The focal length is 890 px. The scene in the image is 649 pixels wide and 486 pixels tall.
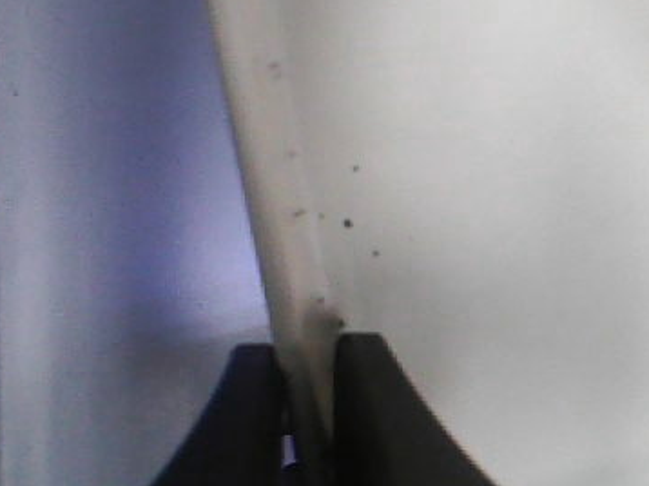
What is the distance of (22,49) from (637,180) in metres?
0.939

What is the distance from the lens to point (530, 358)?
0.457 ft

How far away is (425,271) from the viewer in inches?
5.31

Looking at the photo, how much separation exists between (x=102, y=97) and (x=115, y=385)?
32.1cm

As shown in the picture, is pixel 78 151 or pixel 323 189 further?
pixel 78 151

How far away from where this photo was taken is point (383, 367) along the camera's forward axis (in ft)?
0.351

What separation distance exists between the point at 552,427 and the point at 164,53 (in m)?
0.911

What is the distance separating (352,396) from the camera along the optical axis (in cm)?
10.0

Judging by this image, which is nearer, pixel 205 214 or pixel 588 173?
pixel 588 173

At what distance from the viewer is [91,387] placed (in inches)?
39.43

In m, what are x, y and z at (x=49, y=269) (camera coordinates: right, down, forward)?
(-0.303, 0.029, 0.988)

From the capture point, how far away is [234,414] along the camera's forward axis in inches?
3.75

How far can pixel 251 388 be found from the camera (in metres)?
0.100

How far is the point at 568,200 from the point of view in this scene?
14.0cm

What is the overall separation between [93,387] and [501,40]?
930 mm

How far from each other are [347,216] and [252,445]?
5.0cm

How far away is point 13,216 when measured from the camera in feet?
3.225

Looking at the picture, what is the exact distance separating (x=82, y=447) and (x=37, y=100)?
385mm

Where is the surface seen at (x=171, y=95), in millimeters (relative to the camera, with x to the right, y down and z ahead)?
(-173, -166, 994)

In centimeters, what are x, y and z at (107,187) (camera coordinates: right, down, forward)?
(-24.2, -6.2, 99.2)
